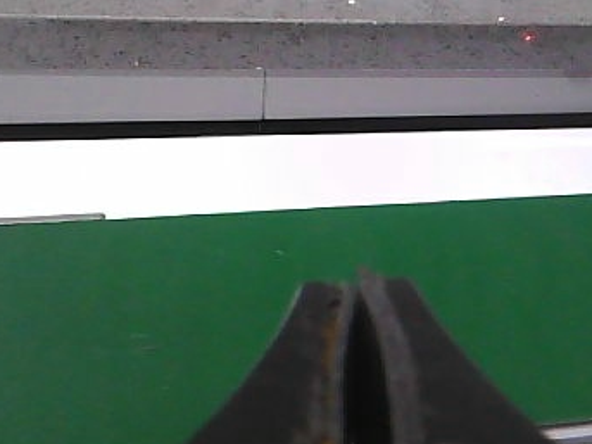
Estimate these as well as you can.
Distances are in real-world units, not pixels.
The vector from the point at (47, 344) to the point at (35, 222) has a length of eight centimetres.
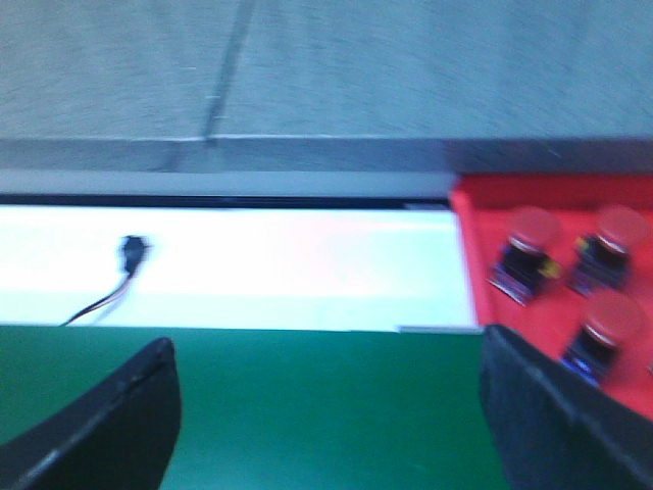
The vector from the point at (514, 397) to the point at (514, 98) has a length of forty centimetres.
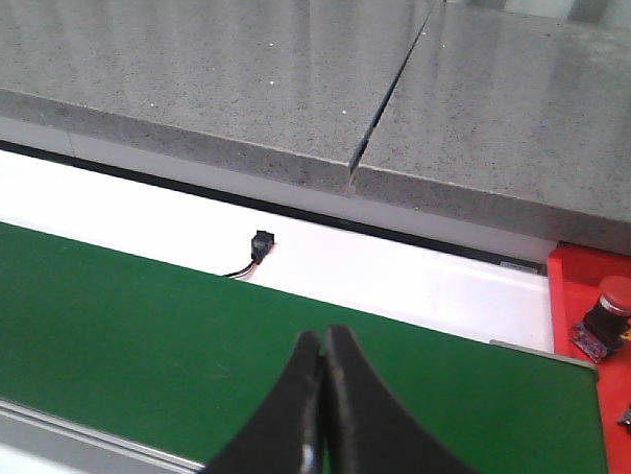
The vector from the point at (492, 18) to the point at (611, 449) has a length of seventy-six centimetres.
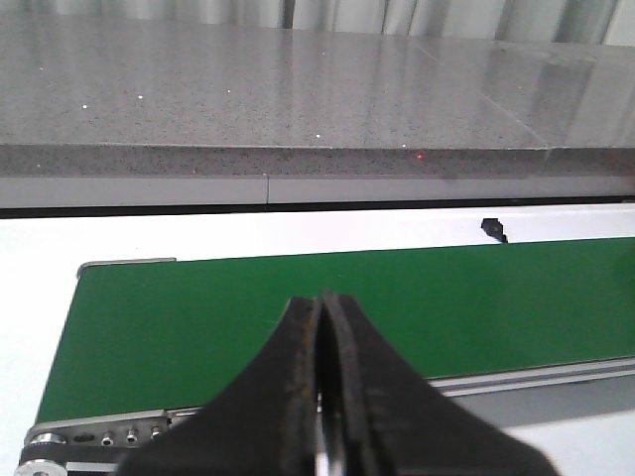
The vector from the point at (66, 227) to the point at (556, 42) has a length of one hundred twenty-three centimetres.
